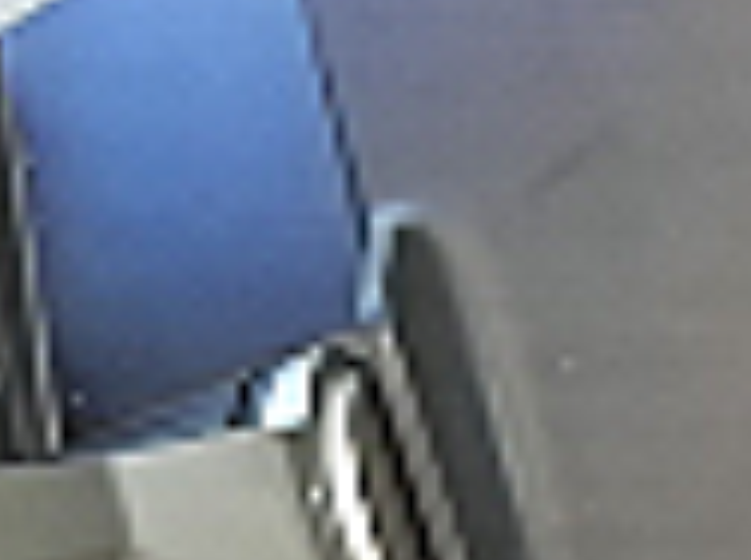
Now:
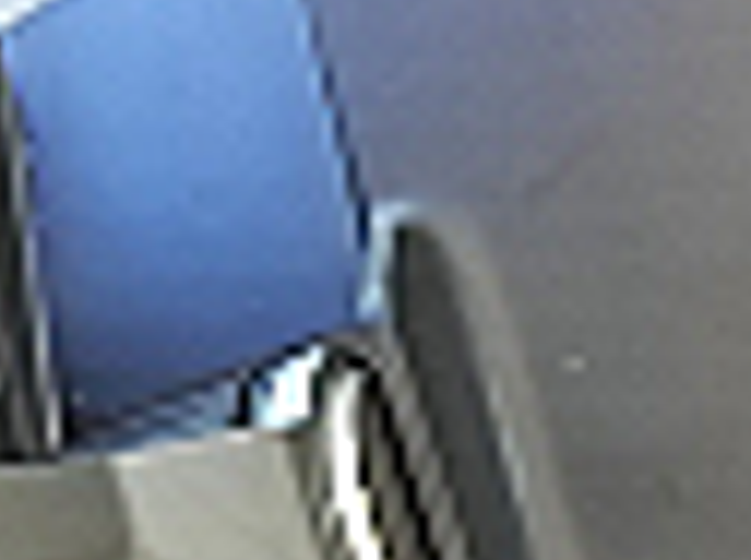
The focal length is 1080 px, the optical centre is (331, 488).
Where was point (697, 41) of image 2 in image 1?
[694, 42]
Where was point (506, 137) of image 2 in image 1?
[504, 138]
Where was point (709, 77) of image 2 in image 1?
[706, 78]
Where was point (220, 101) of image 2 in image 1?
[219, 102]
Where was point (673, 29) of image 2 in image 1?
[670, 30]
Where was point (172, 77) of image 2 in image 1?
[172, 78]
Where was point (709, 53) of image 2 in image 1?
[706, 54]
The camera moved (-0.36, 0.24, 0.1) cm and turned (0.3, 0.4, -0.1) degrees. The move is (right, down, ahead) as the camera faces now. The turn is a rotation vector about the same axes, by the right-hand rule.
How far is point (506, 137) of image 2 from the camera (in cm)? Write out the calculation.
Same point in image 1: (504, 138)
Lens distortion: small
Without the rotation = (504, 138) rotated by (-0.3, -0.4, 0.1) degrees = (497, 145)
Disparity in x = 497 - 506 = -9 px, too small to triangulate
Estimated depth: about 39.6 cm
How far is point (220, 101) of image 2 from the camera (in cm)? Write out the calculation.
Same point in image 1: (219, 102)
Lens distortion: small
Without the rotation = (219, 102) rotated by (-0.3, -0.4, 0.1) degrees = (212, 108)
Disparity in x = 212 - 220 = -8 px, too small to triangulate
Estimated depth: about 46.7 cm
